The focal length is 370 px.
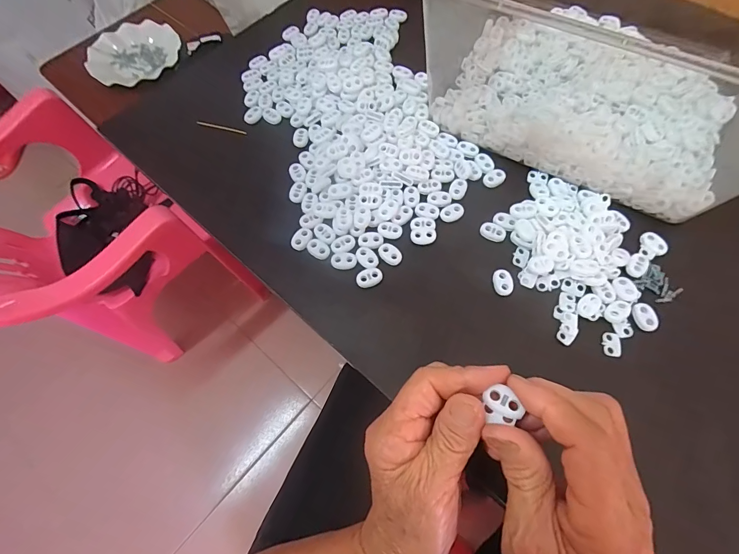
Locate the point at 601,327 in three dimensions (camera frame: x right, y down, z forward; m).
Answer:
(0.186, 0.041, 0.295)

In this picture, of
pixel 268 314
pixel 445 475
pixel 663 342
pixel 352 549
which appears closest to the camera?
pixel 445 475

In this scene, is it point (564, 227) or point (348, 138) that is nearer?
point (564, 227)

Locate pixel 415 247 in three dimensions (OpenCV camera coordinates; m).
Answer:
(0.041, -0.026, 0.329)

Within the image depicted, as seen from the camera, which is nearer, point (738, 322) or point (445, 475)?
point (445, 475)

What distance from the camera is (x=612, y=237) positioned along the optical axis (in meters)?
0.32

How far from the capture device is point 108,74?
0.75m

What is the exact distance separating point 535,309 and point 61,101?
107.3 cm

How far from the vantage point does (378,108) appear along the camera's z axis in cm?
38.6

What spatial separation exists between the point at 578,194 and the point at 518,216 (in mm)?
64

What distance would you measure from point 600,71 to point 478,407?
14.82 inches

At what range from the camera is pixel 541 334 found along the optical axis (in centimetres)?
29.6

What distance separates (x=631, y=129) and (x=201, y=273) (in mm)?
1041

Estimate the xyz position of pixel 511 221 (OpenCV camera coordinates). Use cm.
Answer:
(12.8, -5.0, 33.1)

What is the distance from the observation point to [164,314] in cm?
103.8

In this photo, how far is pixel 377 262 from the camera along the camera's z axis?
32.3 cm

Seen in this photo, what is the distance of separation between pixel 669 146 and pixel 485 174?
17.1cm

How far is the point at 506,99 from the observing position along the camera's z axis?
37.7cm

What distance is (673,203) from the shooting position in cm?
31.5

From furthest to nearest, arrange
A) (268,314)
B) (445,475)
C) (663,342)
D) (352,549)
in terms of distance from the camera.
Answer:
(268,314) > (663,342) > (352,549) > (445,475)

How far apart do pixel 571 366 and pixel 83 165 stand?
1127 mm

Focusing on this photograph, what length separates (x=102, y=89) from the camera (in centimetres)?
72.8

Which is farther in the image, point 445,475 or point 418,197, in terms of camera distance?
point 418,197
